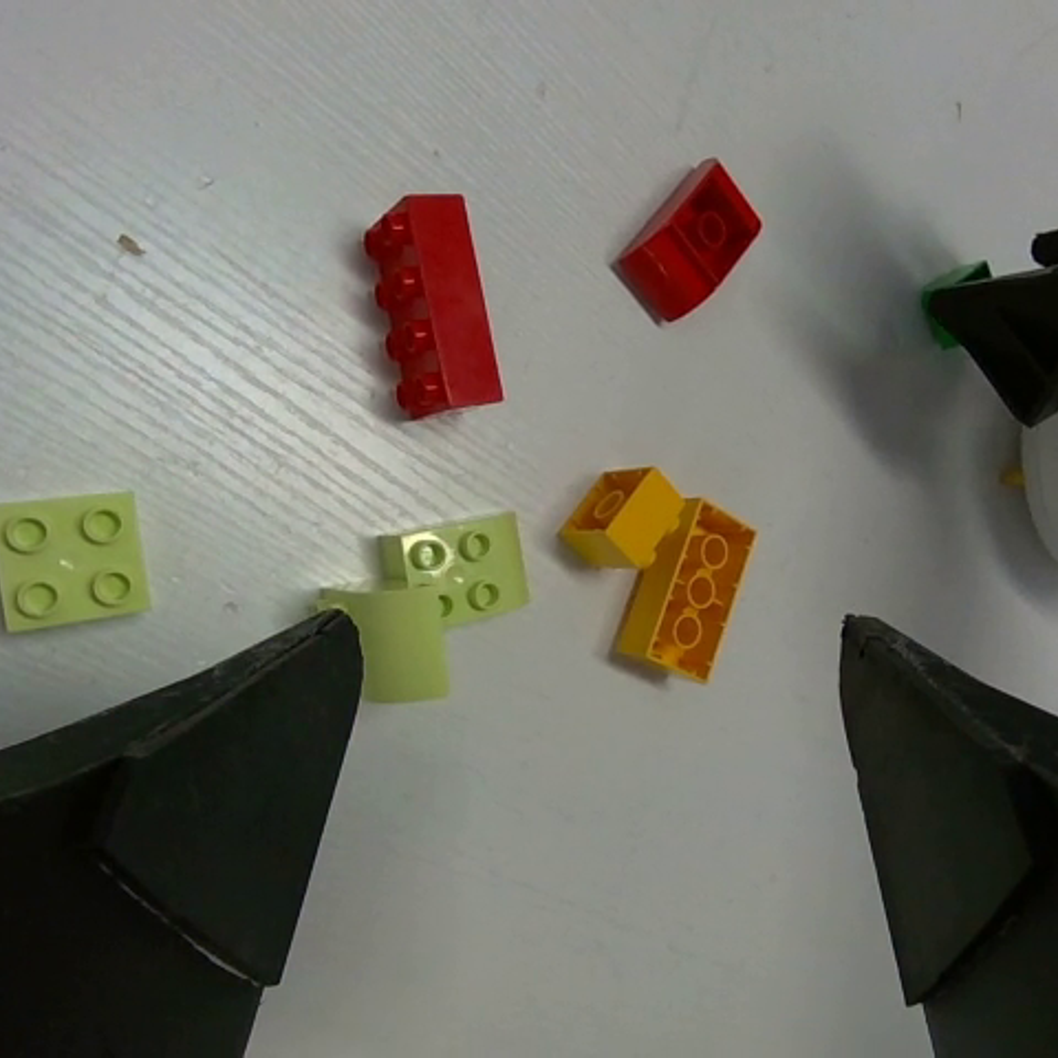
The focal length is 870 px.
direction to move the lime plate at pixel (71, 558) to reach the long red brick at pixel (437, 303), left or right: right
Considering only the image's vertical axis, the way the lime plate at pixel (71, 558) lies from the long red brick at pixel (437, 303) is down.
